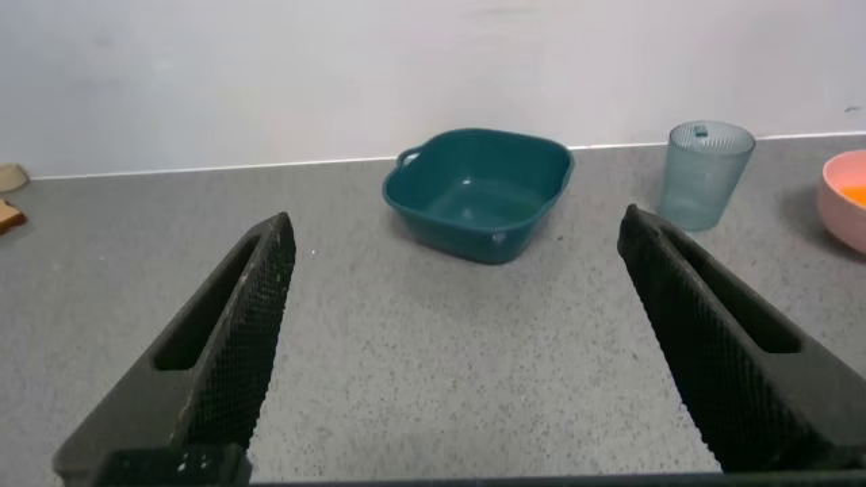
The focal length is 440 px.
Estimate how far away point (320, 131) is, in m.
0.748
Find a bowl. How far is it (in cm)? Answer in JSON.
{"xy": [845, 199], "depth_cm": 43.1}
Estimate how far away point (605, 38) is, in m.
0.607
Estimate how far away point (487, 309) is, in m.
0.479
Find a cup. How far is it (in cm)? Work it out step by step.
Position in the image: (705, 175)
Opposite edges: (665, 156), (733, 189)
Size in the image = √((733 − 665)² + (189 − 156)²) = 76 px
Physical size ≈ 8.1 cm
Depth = focal length × physical size ÷ size in the image = 440 × 8.1 ÷ 76 = 46.9 cm
